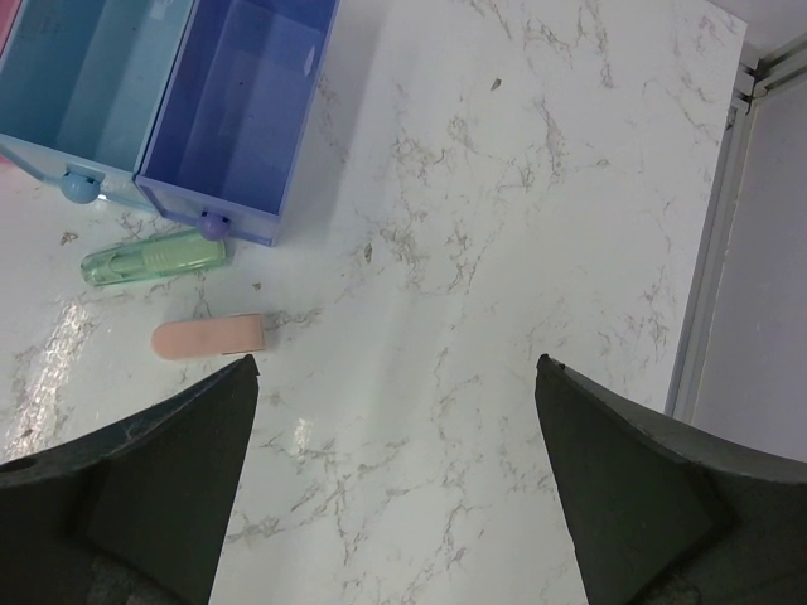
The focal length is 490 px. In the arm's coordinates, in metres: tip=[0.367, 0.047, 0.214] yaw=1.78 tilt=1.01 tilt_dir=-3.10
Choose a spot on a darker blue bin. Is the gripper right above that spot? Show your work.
Darker blue bin: at (240, 114)
Where the gripper would land: (324, 369)
Gap right in the image ≈ -0.060 m
Gap up in the image ≈ 0.174 m
Image right, in the arm's axes = (cos(yaw), sin(yaw)) = (cos(1.78), sin(1.78)) = (-0.208, 0.978)
Image up, in the arm's axes = (-sin(yaw), cos(yaw)) = (-0.978, -0.208)
Move = gap right × image right + gap up × image up = -0.060 × (-0.208, 0.978) + 0.174 × (-0.978, -0.208) = (-0.158, -0.095) m
Goal = tip + move = (0.367, 0.047) + (-0.158, -0.095) = (0.209, -0.048) m
Distance to move = √((-0.158)² + (-0.095)²) = 0.184 m
Lined up (within 0.02 m)? 0.184 ≥ 0.02, so no
